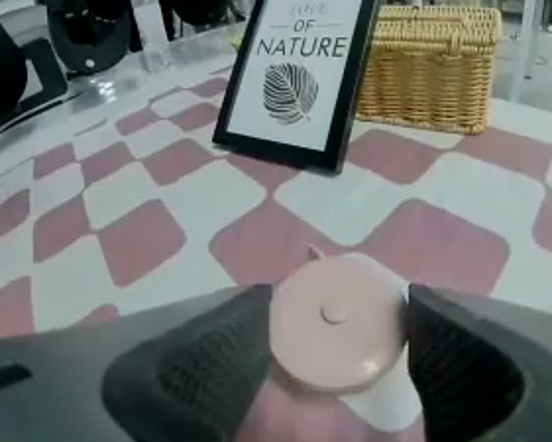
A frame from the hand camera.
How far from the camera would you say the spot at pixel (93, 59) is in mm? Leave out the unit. 449
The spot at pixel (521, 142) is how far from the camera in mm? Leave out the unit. 207
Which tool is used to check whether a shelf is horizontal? A spirit level.
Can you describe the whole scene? A table is covered with a wavy pink-and-white checked pattern, and a black-framed print with a leaf design stands on it beside a wicker basket. In the foreground, two dark gripper fingers are on either side of a round pink object. Some dark items can be seen in the background.
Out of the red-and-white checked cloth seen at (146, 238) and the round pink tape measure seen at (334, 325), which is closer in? round pink tape measure
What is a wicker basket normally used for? It is normally used for storing or carrying things.
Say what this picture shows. A gripper is around a round pink object above a checked surface, with a framed print and a wicker basket behind it.
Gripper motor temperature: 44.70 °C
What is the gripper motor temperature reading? 44.70 °C
